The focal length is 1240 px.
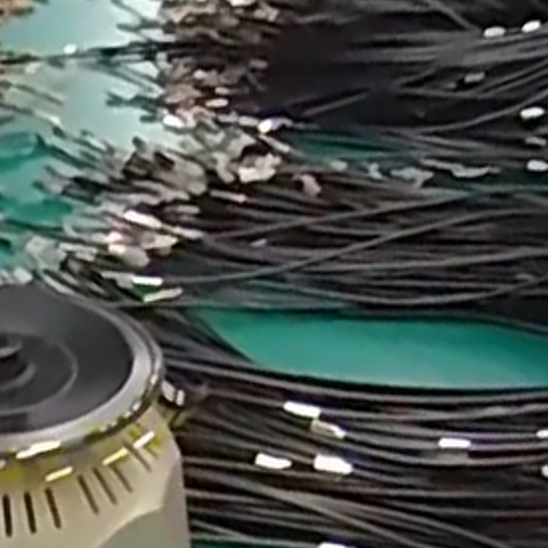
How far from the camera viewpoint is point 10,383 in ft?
1.413

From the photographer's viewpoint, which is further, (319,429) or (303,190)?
(303,190)

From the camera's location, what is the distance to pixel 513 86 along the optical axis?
3.549 ft

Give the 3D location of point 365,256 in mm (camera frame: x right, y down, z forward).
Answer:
(62, -12, 853)

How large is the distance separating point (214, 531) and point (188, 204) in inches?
14.03

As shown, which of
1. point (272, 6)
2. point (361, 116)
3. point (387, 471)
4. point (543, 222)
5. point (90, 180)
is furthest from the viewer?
point (272, 6)

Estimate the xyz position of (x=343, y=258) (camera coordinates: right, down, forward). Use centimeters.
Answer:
(4.8, -1.0, 85.6)

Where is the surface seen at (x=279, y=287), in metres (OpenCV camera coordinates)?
(0.004, 0.010, 0.830)

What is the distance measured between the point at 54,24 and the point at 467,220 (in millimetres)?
691

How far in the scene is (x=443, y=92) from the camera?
108.4 cm

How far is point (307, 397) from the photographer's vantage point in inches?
23.89

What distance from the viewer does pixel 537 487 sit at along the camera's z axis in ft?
1.878

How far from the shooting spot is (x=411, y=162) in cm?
105.8

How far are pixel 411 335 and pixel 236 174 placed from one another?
0.187 meters

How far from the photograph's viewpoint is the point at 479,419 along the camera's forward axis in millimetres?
604

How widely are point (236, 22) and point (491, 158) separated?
341 mm

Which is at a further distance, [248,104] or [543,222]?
[248,104]

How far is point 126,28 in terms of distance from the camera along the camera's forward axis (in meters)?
1.356

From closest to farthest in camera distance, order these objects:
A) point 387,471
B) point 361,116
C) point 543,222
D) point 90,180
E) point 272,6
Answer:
1. point 387,471
2. point 543,222
3. point 90,180
4. point 361,116
5. point 272,6

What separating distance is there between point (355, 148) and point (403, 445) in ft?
1.672

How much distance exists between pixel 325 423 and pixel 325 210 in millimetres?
296

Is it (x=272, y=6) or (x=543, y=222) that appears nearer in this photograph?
(x=543, y=222)

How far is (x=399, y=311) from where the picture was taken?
2.707 ft
